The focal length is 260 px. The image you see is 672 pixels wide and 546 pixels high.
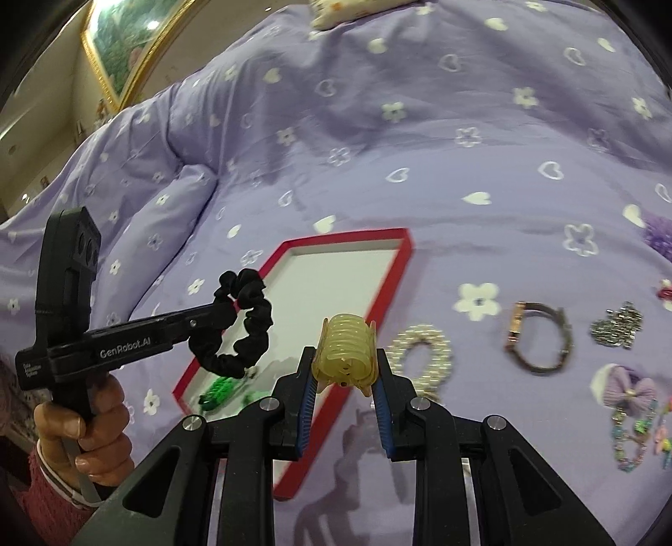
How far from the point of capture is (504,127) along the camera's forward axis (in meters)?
0.299

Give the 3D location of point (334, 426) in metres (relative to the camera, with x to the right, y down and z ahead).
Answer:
(-0.005, 0.109, 0.185)

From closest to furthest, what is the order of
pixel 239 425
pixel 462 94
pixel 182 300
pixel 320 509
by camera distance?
1. pixel 239 425
2. pixel 320 509
3. pixel 462 94
4. pixel 182 300

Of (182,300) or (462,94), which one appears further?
(182,300)

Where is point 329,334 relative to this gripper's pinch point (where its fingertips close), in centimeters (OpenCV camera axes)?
(-0.7, -1.5, -0.9)

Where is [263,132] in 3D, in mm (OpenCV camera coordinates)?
(-181, -361, 501)

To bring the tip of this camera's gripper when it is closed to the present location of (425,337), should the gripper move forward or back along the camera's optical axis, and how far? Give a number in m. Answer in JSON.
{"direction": "forward", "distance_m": 0.075}

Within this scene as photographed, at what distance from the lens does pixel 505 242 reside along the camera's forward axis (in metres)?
0.230

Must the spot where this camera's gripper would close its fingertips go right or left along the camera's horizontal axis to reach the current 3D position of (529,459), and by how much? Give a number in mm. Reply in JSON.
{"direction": "right", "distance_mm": 50}

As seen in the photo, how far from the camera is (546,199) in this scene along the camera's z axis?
0.761ft

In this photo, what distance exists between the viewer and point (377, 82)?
36.5 centimetres

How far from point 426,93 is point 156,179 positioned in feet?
2.990

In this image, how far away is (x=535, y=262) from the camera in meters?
0.200

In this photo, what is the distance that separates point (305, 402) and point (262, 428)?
0.021 metres

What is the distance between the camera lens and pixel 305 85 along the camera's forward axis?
40.0 cm

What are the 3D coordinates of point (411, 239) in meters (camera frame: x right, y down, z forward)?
(0.079, -0.056, 0.283)

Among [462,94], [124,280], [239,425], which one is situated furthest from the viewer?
[124,280]

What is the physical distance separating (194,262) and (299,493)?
1.809 feet

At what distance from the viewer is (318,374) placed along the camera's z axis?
0.343ft

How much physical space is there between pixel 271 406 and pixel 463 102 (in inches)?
19.40

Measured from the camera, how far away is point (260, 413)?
71 millimetres

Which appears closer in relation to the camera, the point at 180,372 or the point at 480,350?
the point at 480,350

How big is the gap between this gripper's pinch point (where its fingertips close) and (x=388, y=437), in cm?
6.3

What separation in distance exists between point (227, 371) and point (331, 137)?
18.29 inches

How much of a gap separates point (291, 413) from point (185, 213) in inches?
30.12

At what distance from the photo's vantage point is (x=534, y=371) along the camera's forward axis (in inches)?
5.78

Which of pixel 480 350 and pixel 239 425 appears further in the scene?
pixel 480 350
